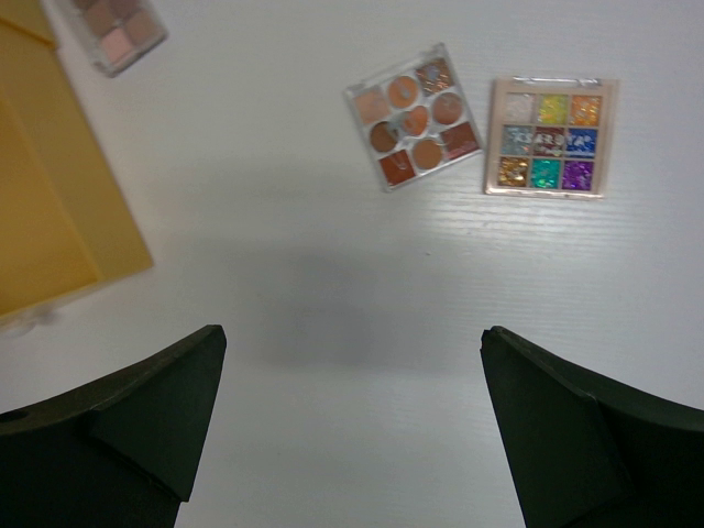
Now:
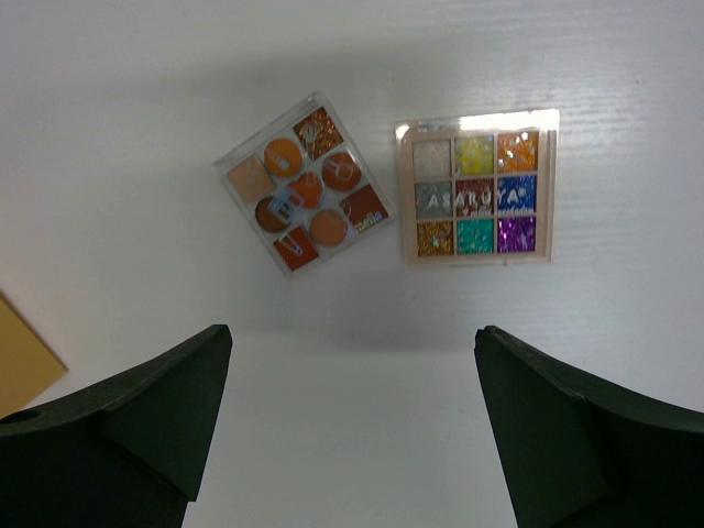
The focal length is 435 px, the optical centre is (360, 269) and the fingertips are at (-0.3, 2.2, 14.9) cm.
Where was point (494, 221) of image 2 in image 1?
[561, 163]
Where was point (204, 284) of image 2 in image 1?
[308, 191]
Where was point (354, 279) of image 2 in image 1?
[441, 200]
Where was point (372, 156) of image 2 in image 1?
[474, 100]
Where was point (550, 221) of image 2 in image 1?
[605, 167]
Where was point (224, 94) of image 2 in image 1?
[367, 36]
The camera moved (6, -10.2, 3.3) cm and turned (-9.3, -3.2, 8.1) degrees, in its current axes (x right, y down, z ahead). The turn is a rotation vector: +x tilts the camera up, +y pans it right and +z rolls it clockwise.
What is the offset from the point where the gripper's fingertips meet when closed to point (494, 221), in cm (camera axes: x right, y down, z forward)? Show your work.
Same point in image 1: (561, 163)
Lens distortion: small
Without the rotation = (561, 163) rotated by (9.3, 3.2, -8.1) degrees = (581, 48)
Parallax in y = 48 - 221 = -173 px
Pixels from centre = 48 - 269 = -221 px
Depth = (focal length * move down - pixels from centre * move ahead) / parallax = (435 * (-10.2) - (-221) * 3.3) / (-173) = (-4437 - (-729.3)) / (-173) = -3707.7 / (-173) = 21.4 cm
Right of the camera = (x - centre x) * depth / focal length = (494 - 360) * 21.4 / 435 = 6.6 cm
Down from the camera = (y - centre y) * depth / focal length = (221 - 269) * 21.4 / 435 = -2.4 cm
Offset = (right, down, depth) - fingertips = (6.6, -2.4, 21.4) - (-0.3, 2.2, 14.9) = (6.9, -4.6, 6.5) cm
Between the fingers? no
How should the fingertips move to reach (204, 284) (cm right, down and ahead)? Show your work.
Same point in image 1: (308, 191)
Lens distortion: small
Without the rotation = (308, 191) rotated by (9.3, 3.2, -8.1) degrees = (315, 123)
Parallax in y = 123 - 284 = -161 px
Pixels from centre = 123 - 269 = -146 px
Depth = (focal length * move down - pixels from centre * move ahead) / parallax = (435 * (-10.2) - (-146) * 3.3) / (-161) = (-4437 - (-481.8)) / (-161) = -3955.2 / (-161) = 24.6 cm
Right of the camera = (x - centre x) * depth / focal length = (204 - 360) * 24.6 / 435 = -8.8 cm
Down from the camera = (y - centre y) * depth / focal length = (284 - 269) * 24.6 / 435 = 0.8 cm
Offset = (right, down, depth) - fingertips = (-8.8, 0.8, 24.6) - (-0.3, 2.2, 14.9) = (-8.5, -1.4, 9.7) cm
Between the fingers? no
